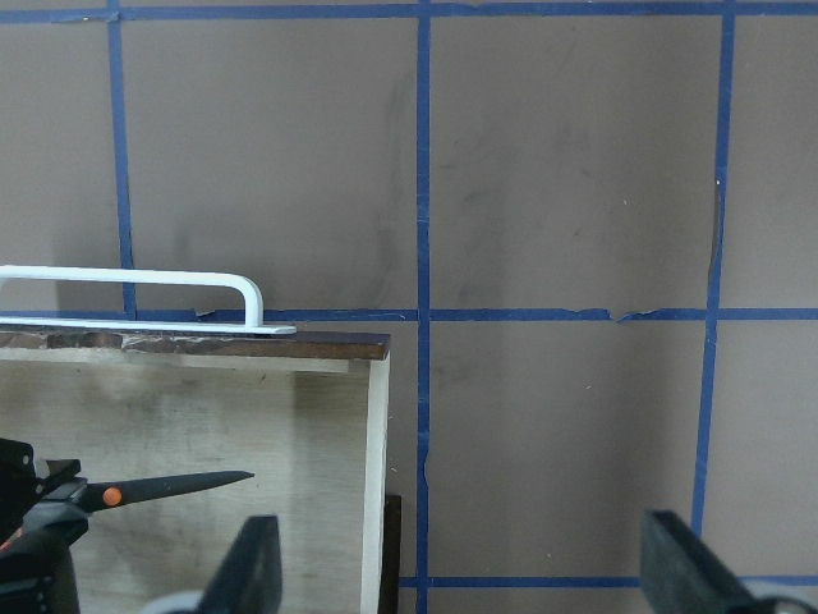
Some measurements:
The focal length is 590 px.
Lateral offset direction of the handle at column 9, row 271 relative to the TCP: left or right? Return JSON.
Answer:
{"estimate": "left"}
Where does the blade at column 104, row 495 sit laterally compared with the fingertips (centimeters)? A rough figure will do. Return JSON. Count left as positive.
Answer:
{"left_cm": 19}
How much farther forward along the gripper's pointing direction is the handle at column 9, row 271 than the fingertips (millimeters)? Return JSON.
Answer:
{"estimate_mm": 189}
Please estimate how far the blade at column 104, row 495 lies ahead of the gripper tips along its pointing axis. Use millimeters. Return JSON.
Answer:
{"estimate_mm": 184}
